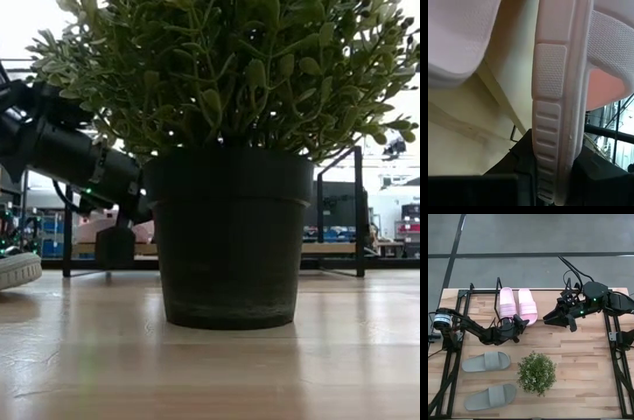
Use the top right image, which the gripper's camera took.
<question>Camera-to-held slide near (557, 85) range, in mm? Just the number.</question>
<answer>67</answer>
<question>Camera-to-spot at (506, 17) range, in mm? Just the number.</question>
<answer>129</answer>
<question>Camera-to-spot at (495, 32) range, in mm? Just the number.</question>
<answer>118</answer>
<question>Camera-to-spot at (455, 138) range, in mm? Just the number.</question>
<answer>173</answer>
<question>Camera-to-spot at (566, 142) range, in mm? Just the number.</question>
<answer>71</answer>
<question>Camera-to-spot at (588, 51) range, in mm? Just the number.</question>
<answer>65</answer>
<question>Given the spot at (486, 145) and the spot at (436, 102), return the one farther from the camera.</question>
<answer>spot at (486, 145)</answer>
